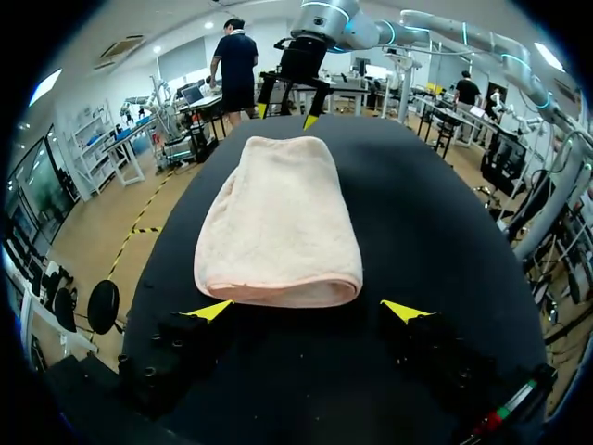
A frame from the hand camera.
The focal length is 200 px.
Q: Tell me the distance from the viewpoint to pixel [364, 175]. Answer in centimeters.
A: 37.3 centimeters, roughly.
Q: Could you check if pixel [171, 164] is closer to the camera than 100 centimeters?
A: no
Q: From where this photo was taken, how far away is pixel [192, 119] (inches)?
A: I'd estimate 78.9 inches.
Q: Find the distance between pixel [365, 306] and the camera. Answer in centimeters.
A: 20.0 centimeters from the camera.
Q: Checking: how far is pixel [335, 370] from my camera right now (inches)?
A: Roughly 6.0 inches.
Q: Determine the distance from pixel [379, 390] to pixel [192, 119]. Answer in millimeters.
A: 2927 millimeters
